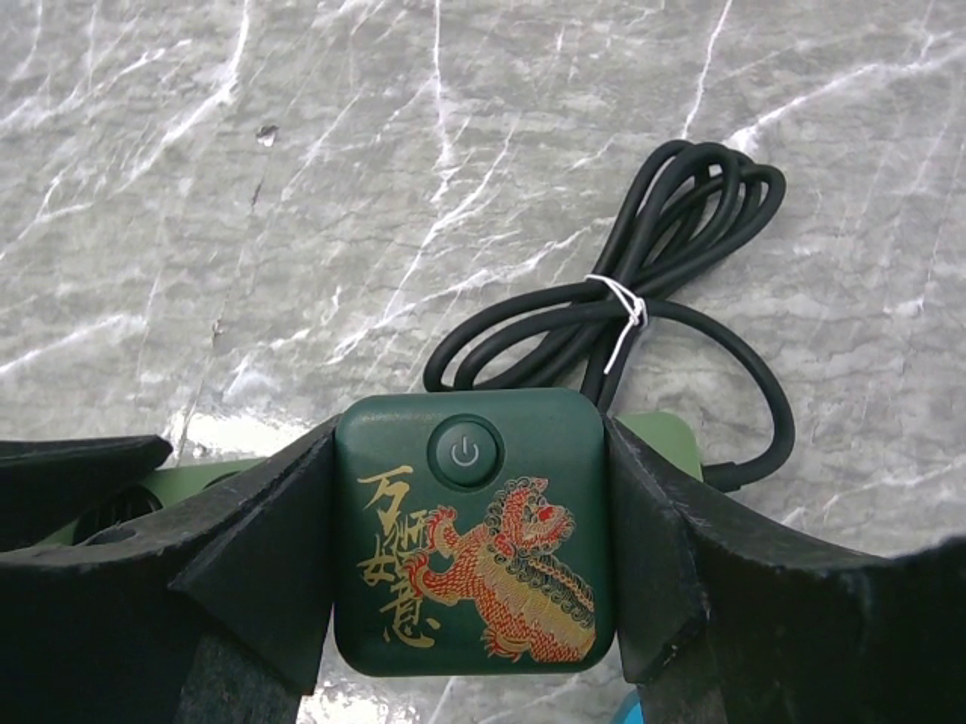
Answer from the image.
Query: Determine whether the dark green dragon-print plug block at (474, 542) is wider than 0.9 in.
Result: yes
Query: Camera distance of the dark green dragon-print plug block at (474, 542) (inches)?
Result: 4.3
